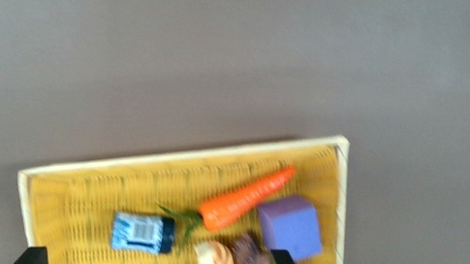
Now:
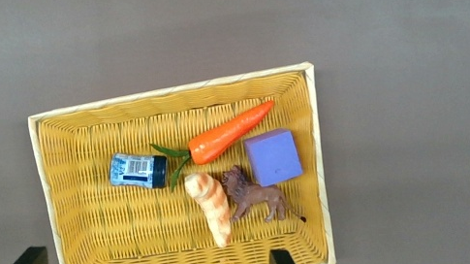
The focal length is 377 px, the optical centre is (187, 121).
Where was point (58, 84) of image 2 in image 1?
[54, 125]
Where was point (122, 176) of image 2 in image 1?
[125, 241]
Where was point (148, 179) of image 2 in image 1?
[155, 246]
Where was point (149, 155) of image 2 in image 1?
[155, 216]
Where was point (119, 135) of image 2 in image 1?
[121, 190]
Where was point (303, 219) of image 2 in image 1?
out of view
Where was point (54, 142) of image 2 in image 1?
[47, 197]
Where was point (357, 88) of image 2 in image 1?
[378, 158]
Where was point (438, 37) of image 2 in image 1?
[463, 112]
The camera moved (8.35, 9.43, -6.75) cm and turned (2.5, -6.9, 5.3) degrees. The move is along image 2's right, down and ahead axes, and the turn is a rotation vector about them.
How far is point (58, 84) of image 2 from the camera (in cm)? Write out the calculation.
Match in image 1: (54, 125)
Lens distortion: small
Without the rotation = (54, 125) rotated by (-2.5, 6.9, -5.3) degrees = (105, 151)
Shift in y = 151 - 84 = 67 px
Pixels from centre = 151 - 121 = 30 px
Depth = (focal length × move down - pixels from centre × move ahead) / shift = (377 × 9.43 - 30 × (-6.75)) / 67 = (3555.11 - (-202.5)) / 67 = 3757.61 / 67 = 56.1 cm
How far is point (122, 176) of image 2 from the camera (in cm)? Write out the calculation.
Match in image 1: (125, 241)
Lens distortion: small
Without the rotation = (125, 241) rotated by (-2.5, 6.9, -5.3) degrees = (182, 261)
Shift in y = 261 - 176 = 85 px
Pixels from centre = 261 - 121 = 140 px
Depth = (focal length × move down - pixels from centre × move ahead) / shift = (377 × 9.43 - 140 × (-6.75)) / 85 = (3555.11 - (-945)) / 85 = 4500.11 / 85 = 52.9 cm
